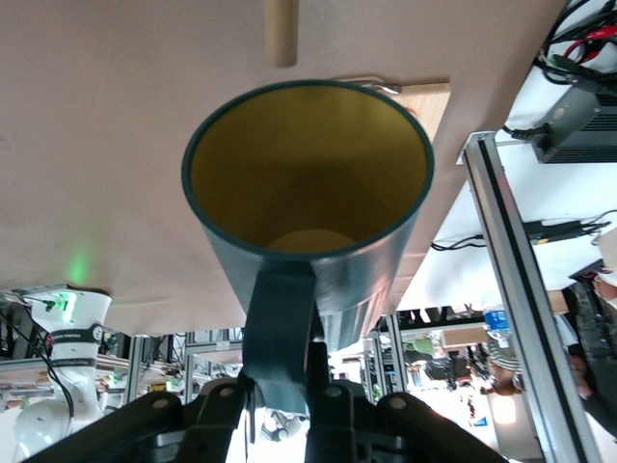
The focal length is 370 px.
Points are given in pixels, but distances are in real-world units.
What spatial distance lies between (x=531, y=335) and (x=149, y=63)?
1.741 ft

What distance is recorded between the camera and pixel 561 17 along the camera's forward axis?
0.398 m

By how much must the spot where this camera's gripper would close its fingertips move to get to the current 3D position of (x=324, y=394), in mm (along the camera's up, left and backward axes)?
(12, -14, 48)

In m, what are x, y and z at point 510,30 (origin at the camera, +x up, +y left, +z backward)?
(0.223, -0.216, -0.402)

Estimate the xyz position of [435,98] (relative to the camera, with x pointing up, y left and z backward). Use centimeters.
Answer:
(17.1, -15.5, -46.5)

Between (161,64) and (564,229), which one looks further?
(564,229)

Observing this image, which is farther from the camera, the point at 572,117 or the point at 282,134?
the point at 572,117

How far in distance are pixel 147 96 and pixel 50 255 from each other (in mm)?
584

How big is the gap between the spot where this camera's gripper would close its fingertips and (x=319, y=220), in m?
0.082

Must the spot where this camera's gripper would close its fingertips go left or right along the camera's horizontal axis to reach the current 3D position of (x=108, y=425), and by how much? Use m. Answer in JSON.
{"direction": "left", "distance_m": 0.044}

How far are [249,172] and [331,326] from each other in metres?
0.075

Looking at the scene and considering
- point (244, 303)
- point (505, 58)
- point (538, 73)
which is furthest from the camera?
point (538, 73)

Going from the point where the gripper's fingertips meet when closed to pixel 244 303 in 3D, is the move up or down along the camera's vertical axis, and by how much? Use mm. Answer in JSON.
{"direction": "up", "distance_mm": 36}

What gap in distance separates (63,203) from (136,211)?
116mm

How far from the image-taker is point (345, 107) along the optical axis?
5.83 inches

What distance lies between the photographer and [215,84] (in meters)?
0.436

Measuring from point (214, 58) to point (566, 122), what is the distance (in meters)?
0.465

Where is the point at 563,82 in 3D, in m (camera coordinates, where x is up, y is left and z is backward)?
(0.199, -0.327, -0.480)

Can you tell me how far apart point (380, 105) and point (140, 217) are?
0.667m

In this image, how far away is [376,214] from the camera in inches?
6.92

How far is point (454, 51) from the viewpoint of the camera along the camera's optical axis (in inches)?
16.56

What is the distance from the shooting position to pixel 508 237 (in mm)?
494

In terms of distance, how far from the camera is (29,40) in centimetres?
36.8

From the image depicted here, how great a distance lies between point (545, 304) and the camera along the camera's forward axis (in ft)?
1.472

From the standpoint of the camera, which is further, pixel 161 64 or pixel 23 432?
pixel 23 432

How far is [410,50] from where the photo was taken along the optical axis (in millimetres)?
414

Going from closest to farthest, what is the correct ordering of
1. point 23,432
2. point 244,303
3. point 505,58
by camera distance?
point 244,303 < point 505,58 < point 23,432
